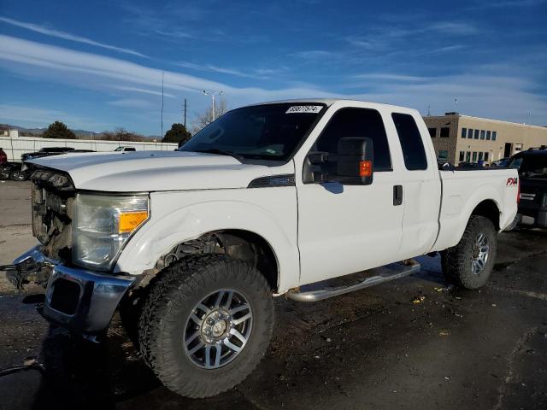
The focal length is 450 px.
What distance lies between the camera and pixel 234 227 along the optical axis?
2988 mm

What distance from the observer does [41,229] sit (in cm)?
341

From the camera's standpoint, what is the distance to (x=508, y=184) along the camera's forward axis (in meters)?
5.74

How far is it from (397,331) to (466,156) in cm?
6153

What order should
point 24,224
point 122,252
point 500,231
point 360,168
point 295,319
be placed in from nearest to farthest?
point 122,252 < point 360,168 < point 295,319 < point 500,231 < point 24,224

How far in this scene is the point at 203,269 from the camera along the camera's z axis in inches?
112

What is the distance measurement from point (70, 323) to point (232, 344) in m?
1.06

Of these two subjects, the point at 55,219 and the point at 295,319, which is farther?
the point at 295,319

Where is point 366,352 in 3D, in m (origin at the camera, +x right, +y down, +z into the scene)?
(0.79, 1.25, 3.80)

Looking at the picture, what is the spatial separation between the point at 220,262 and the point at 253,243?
51 cm

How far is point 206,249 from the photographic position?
3.28 meters

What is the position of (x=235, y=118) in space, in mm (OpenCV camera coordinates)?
(-380, -866, 4469)

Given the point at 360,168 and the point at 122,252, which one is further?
the point at 360,168

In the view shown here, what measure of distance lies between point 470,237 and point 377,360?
92.5 inches

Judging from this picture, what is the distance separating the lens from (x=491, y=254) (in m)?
5.62

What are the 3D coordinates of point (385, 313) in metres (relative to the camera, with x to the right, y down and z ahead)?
(1.19, 1.16, 4.75)

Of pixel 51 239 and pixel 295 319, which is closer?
pixel 51 239

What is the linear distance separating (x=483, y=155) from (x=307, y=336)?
218 feet

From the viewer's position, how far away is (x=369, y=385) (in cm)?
326

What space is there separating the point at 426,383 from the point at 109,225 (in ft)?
8.18

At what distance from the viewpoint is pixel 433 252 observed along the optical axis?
5.14 meters

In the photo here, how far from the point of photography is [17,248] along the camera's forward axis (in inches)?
270

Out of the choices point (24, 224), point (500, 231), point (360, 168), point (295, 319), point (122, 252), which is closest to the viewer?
point (122, 252)
